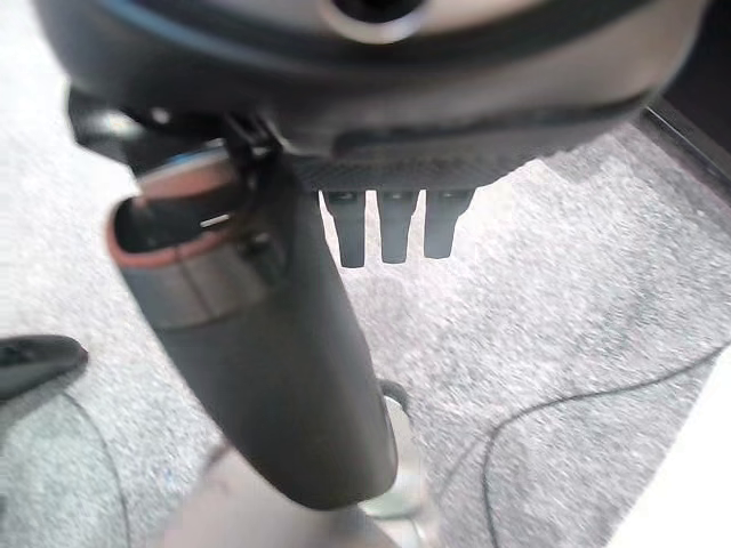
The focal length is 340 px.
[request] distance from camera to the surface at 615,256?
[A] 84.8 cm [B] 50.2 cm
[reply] [B]
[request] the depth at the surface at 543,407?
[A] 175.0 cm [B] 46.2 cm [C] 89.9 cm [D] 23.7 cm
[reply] [B]
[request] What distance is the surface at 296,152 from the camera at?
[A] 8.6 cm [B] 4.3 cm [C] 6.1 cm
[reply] [C]
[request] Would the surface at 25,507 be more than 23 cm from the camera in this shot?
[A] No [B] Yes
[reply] [B]
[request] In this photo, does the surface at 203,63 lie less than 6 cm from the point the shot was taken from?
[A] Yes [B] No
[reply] [A]
